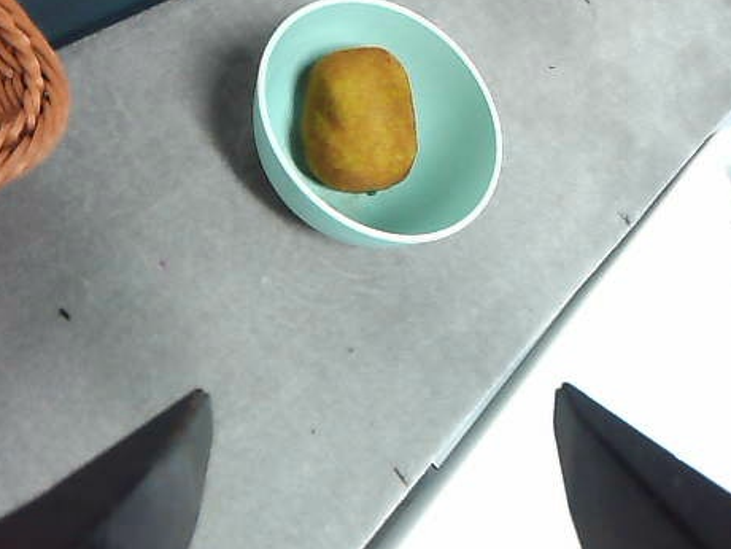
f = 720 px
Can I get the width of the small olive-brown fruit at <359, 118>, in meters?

0.054

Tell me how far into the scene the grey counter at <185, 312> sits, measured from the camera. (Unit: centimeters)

30.7

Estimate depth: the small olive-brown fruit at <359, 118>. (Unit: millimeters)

324

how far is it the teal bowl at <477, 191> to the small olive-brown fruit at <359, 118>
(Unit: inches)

2.6

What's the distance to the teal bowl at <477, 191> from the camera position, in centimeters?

33.8

